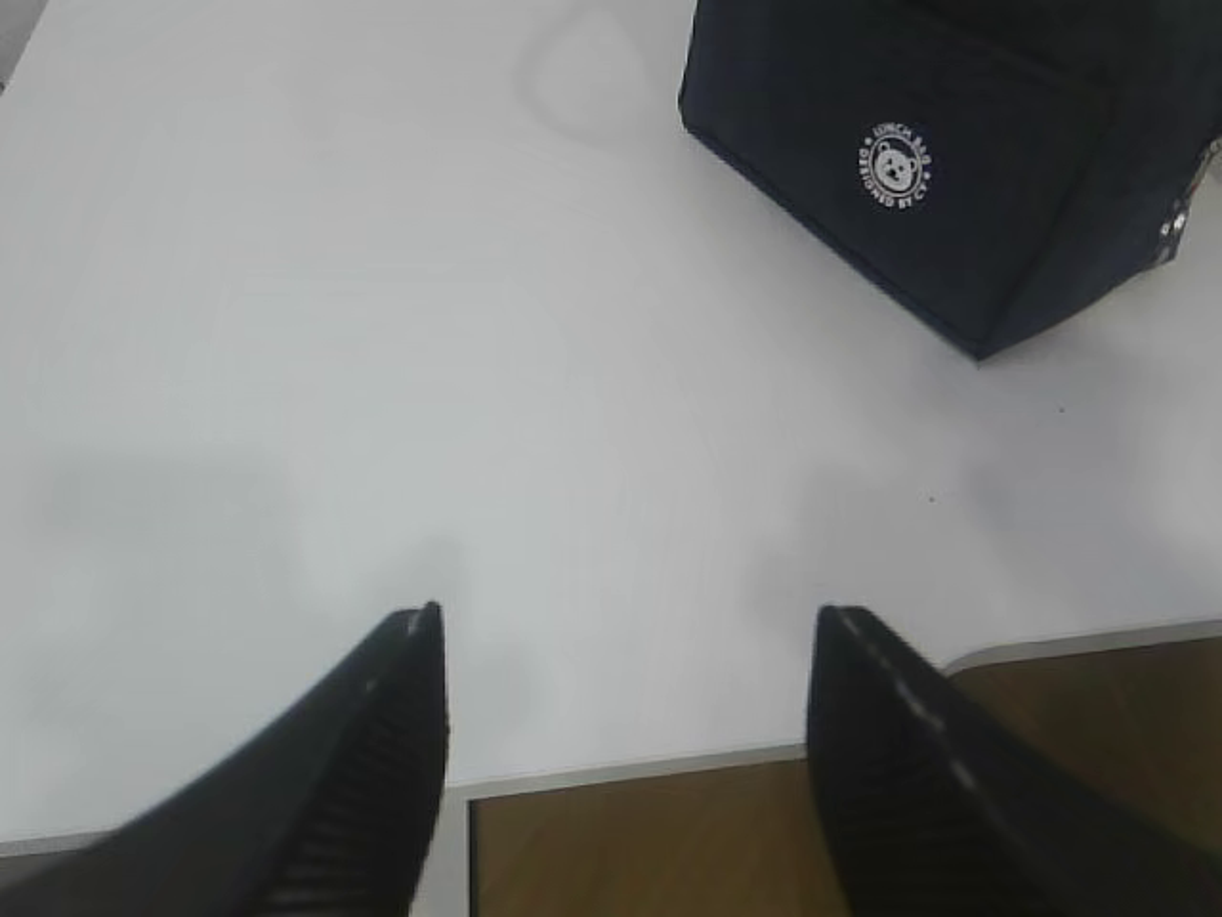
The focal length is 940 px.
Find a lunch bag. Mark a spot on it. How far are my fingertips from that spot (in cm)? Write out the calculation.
Where the fingertips would meet: pixel (629, 675), depth ≈ 12.0 cm
Lunch bag: pixel (955, 153), depth ≈ 33.3 cm
Ahead = object depth - fingertip depth = 33.3 - 12.0 = 21.3 cm
Right of the fingertips ≈ 11.9 cm
Down from the fingertips ≈ -12.8 cm
Total distance = sqrt(ahead^2 + right^2 + down^2) = sqrt(21.3^2 + 11.9^2 + (-12.8)^2) = 27.6 cm
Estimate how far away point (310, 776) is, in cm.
7.9
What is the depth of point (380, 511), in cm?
34.7
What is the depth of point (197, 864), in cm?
6.7
